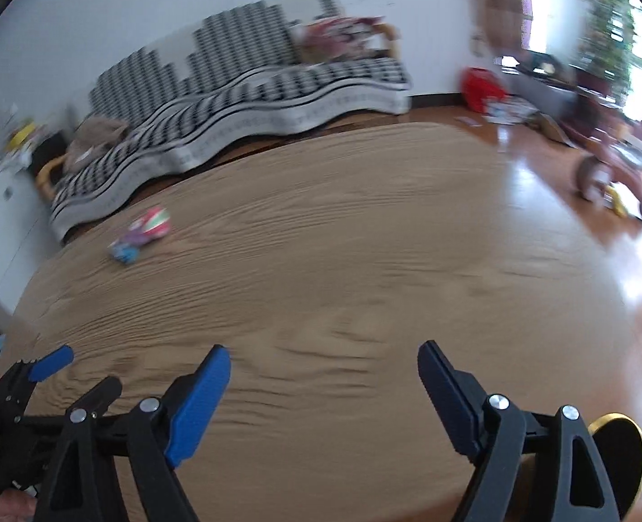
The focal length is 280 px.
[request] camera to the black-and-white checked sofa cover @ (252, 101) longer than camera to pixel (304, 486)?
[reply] Yep.
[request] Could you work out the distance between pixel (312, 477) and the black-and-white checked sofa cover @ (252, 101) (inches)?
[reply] 39.6
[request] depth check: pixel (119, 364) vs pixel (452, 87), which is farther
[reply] pixel (452, 87)
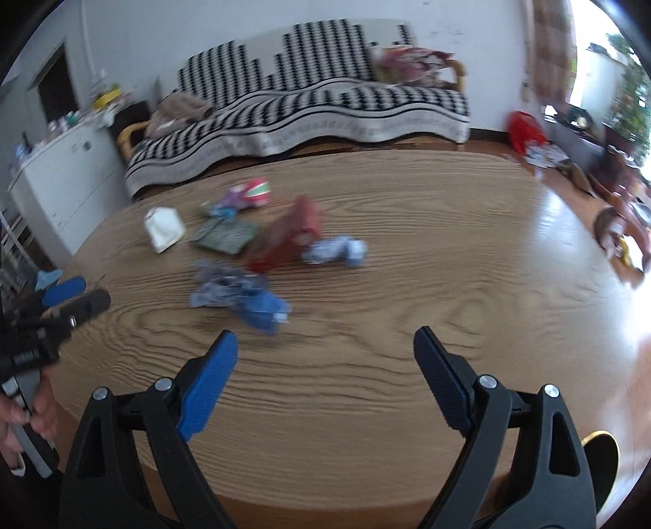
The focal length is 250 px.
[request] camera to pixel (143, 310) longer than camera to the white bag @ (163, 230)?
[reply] Nope.
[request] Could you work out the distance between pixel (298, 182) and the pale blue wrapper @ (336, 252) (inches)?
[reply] 8.5
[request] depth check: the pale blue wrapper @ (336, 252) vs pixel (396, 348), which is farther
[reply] pale blue wrapper @ (336, 252)
